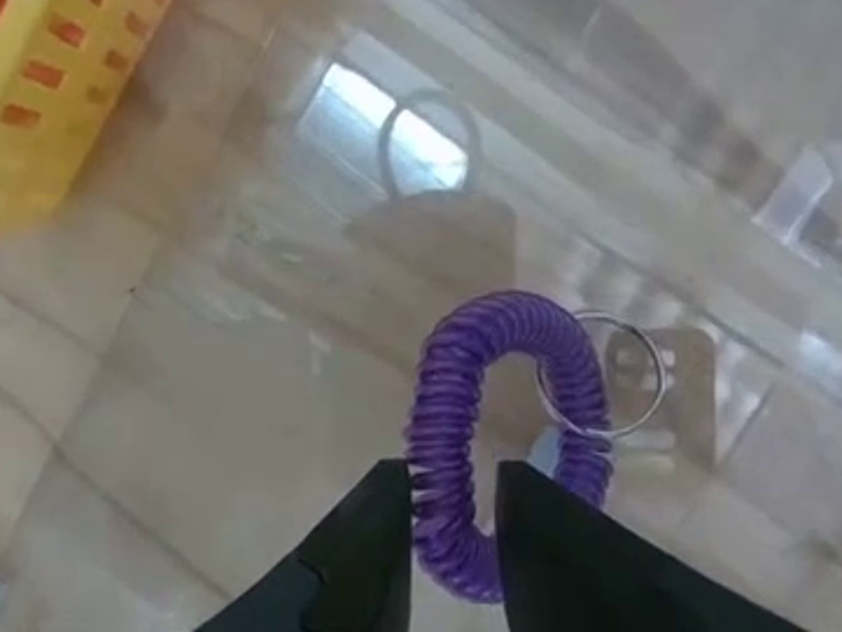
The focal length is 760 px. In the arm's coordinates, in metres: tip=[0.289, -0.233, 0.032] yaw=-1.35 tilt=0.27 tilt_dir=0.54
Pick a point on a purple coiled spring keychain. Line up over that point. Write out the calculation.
Purple coiled spring keychain: at (509, 320)
Where the gripper would land: (458, 484)
Gap right in the image ~ 0.008 m
Gap up in the image ~ 0.023 m
Image right, in the arm's axes = (cos(yaw), sin(yaw)) = (cos(-1.35), sin(-1.35)) = (0.219, -0.976)
Image up, in the arm's axes = (-sin(yaw), cos(yaw)) = (0.976, 0.219)
Move = gap right * image right + gap up * image up = 0.008 * (0.219, -0.976) + 0.023 * (0.976, 0.219) = (0.024, -0.003) m
Goal = tip + move = (0.289, -0.233) + (0.024, -0.003) = (0.313, -0.236) m
Distance to move = sqrt(0.024**2 + (-0.003)**2) = 0.024 m
Lined up before the move (within 0.02 m)? 0.024 >= 0.02, so no
